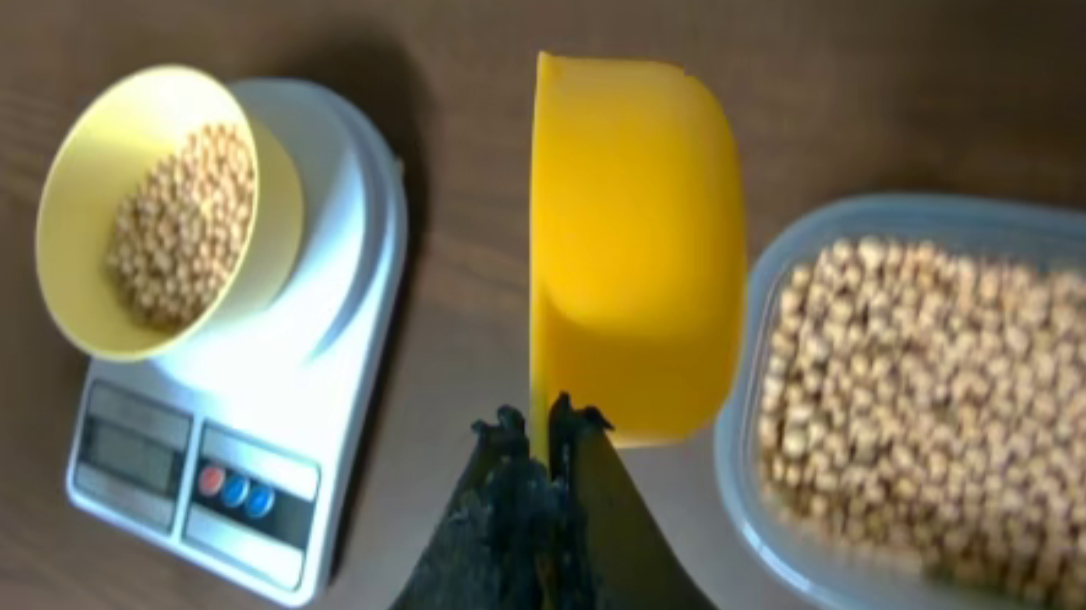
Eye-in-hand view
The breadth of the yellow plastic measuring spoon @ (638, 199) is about 30 mm.
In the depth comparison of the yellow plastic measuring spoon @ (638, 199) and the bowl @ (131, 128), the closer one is the yellow plastic measuring spoon.
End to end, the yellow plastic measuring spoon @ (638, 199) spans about 53 mm.
